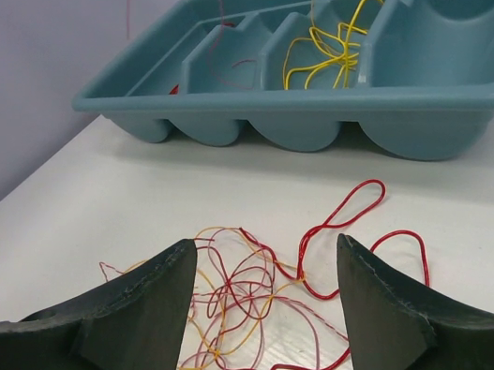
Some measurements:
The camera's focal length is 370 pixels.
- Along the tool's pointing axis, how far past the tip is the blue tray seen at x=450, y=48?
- about 31.4 cm
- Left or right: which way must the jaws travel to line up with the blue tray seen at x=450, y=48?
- right
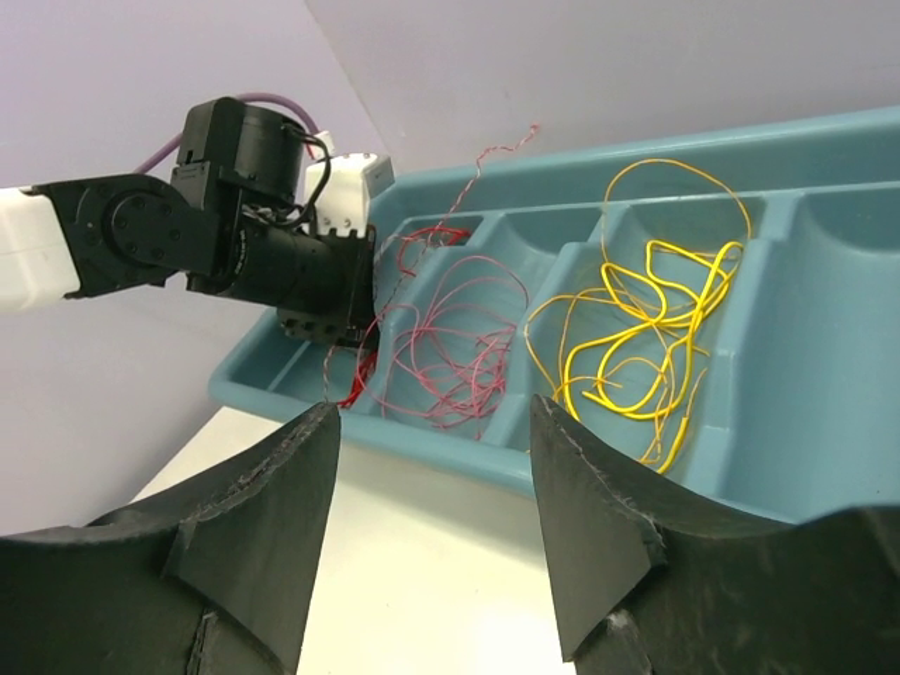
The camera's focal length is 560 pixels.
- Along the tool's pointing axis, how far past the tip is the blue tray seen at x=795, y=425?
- about 7.2 cm
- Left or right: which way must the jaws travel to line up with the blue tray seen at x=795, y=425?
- right
